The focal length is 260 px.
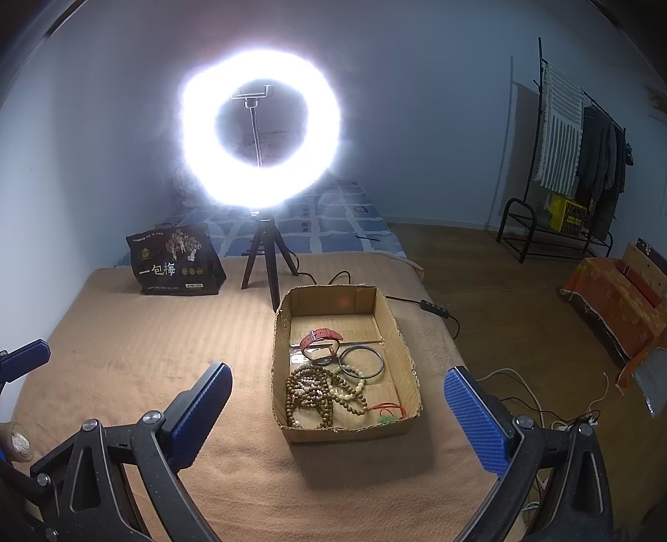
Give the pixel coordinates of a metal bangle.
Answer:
(361, 362)

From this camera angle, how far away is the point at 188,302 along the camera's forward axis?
1.656ft

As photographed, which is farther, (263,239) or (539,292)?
(539,292)

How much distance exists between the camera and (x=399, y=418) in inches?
11.92

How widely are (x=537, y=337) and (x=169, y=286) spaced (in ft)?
4.508

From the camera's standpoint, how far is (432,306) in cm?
51.8

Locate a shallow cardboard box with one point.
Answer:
(407, 346)

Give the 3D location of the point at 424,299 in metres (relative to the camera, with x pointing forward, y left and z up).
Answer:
(0.550, -0.199, -0.022)

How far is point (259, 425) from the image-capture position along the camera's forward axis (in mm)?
302

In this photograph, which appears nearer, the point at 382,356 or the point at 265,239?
the point at 382,356

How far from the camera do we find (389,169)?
5.297ft

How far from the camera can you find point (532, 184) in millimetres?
1540

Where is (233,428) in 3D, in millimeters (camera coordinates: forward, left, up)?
(292, 139, -188)

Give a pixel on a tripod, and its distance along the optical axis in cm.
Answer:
[268, 239], 46.9 cm

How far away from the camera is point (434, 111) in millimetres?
1354

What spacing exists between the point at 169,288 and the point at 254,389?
35.9 cm

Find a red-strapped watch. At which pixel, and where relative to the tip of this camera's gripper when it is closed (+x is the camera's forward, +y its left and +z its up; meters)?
(318, 336), offset (0.232, 0.025, -0.031)

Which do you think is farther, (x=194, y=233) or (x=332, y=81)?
(x=332, y=81)

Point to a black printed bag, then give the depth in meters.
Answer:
(175, 261), 0.500 meters

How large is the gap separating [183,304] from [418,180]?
1706 mm

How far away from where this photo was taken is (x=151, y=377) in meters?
0.337

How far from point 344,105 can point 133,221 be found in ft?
4.539

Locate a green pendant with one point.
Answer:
[386,420]
